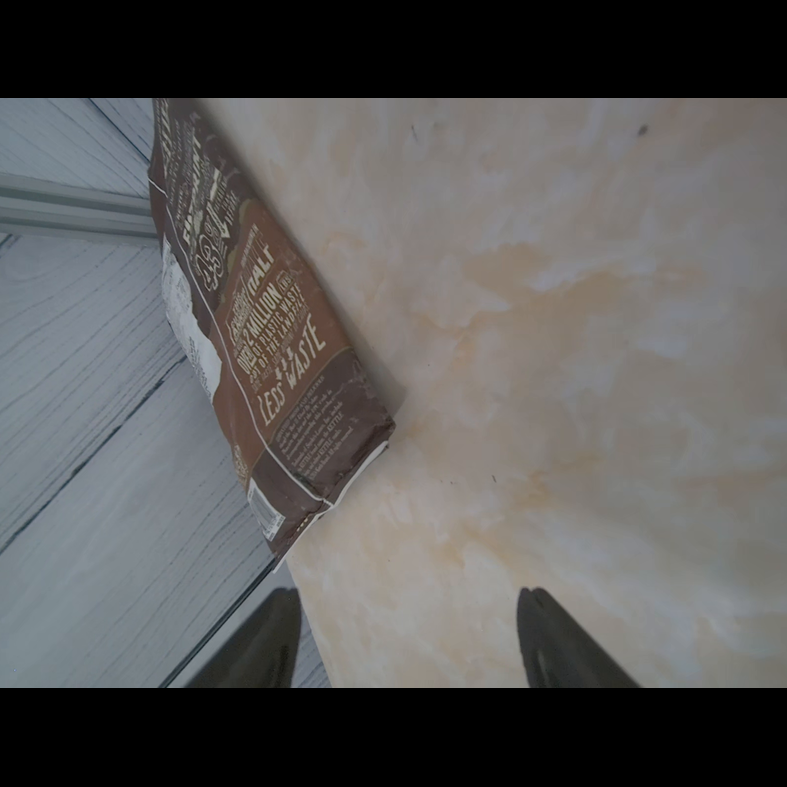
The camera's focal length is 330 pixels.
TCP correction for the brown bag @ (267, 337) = 8 centimeters left / 3 centimeters up
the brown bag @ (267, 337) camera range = 19 centimeters
